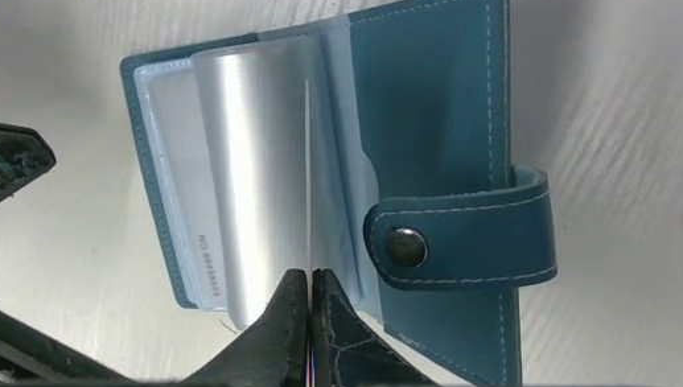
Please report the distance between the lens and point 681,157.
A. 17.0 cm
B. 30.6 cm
A
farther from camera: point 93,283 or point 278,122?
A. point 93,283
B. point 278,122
A
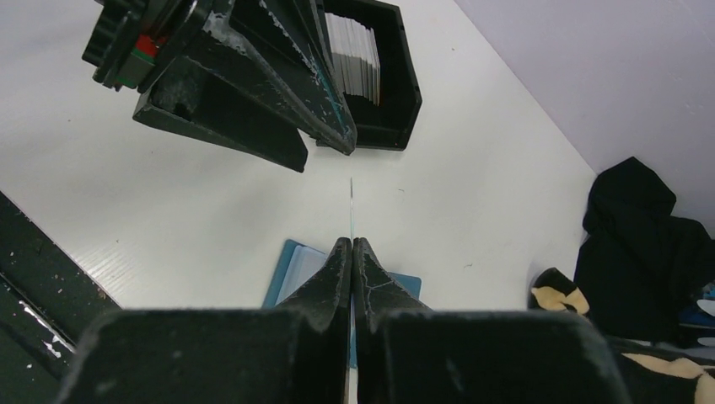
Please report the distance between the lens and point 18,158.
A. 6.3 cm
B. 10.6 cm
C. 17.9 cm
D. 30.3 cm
D
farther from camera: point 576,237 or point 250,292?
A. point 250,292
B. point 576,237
B
